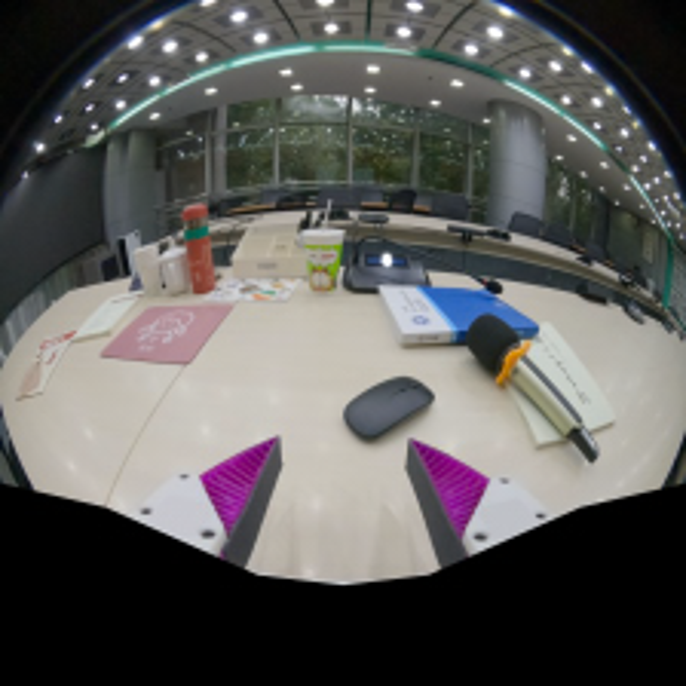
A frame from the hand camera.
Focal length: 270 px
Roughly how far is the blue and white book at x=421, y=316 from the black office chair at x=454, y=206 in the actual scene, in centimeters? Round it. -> 297
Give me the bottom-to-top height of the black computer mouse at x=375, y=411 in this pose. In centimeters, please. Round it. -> 2
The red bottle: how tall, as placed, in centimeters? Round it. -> 21
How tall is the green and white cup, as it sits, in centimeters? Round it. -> 13
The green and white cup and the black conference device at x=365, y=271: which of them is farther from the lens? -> black conference device
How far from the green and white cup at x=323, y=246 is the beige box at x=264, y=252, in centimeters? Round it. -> 24
